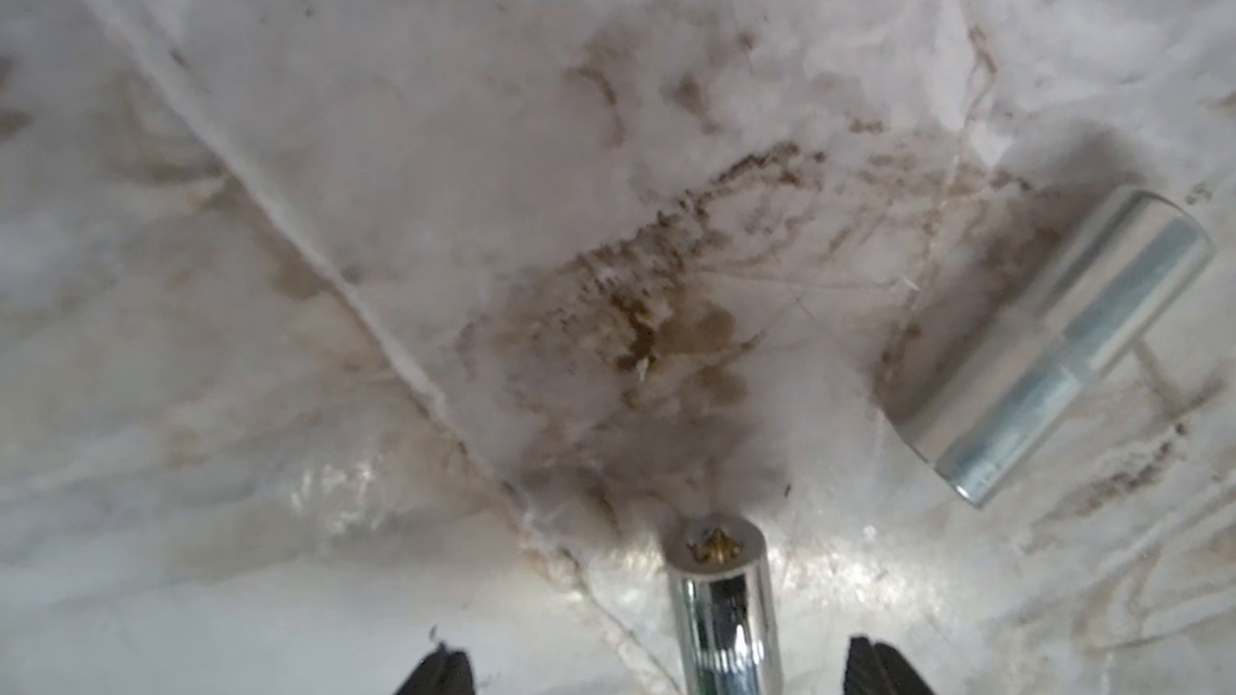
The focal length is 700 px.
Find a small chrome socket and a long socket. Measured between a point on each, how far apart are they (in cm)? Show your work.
Small chrome socket: pixel (721, 630), depth ≈ 10.4 cm
Long socket: pixel (1050, 343), depth ≈ 10.0 cm
Offset across the image ≈ 6.1 cm
Depth offset = 10.4 - 10.0 = 0.4 cm
Total distance = √(offset across the image² + depth offset²) = √(6.1² + 0.4²) = 6.1 cm
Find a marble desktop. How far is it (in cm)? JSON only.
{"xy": [325, 67], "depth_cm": 9.5}
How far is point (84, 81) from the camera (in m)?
0.093
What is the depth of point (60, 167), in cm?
9.5
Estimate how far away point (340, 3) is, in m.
0.094
